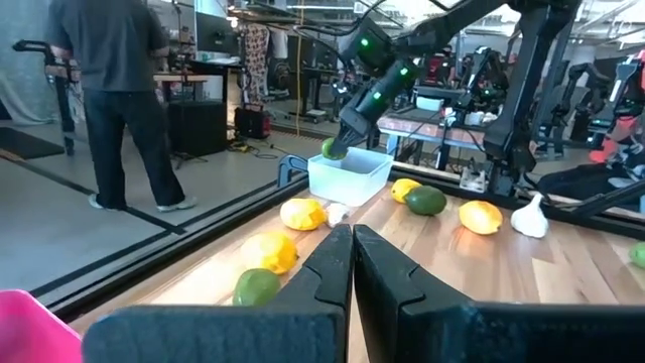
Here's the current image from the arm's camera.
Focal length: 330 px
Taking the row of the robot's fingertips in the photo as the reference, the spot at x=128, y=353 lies below it.
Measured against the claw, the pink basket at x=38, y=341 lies left.
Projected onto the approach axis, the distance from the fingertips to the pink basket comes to 89 millimetres.
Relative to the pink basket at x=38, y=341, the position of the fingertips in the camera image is higher.
